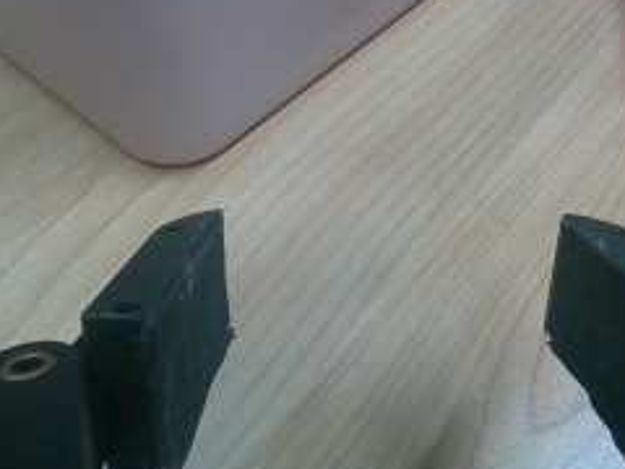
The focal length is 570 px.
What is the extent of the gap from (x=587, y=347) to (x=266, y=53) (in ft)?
0.365

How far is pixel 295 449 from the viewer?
0.123 metres

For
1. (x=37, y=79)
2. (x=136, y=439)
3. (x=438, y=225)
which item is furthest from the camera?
(x=37, y=79)

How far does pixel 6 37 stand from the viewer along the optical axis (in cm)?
17.9

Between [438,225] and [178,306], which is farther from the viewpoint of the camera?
[438,225]

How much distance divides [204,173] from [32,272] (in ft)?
0.174

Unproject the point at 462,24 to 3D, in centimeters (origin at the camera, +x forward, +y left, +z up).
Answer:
(20.5, -5.5, 7.7)

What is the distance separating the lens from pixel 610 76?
0.188 m

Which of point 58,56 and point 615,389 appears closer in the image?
point 615,389

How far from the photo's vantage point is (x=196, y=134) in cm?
15.7

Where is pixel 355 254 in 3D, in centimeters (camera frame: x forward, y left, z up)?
(15.1, -1.2, -0.5)

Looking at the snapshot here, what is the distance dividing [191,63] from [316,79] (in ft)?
0.197

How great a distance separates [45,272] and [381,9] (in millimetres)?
134

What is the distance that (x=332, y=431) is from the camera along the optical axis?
125mm

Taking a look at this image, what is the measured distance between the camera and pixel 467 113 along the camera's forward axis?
0.589 ft

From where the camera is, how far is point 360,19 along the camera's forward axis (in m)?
0.184

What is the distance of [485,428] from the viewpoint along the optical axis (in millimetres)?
124

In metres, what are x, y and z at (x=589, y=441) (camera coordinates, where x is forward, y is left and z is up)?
(0.121, -0.061, -0.046)

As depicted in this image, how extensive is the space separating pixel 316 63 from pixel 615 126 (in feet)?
0.320

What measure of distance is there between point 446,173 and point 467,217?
0.017 meters

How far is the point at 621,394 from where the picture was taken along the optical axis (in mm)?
79

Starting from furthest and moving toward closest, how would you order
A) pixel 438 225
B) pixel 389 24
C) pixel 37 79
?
pixel 389 24 → pixel 37 79 → pixel 438 225

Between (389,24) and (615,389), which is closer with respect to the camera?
(615,389)
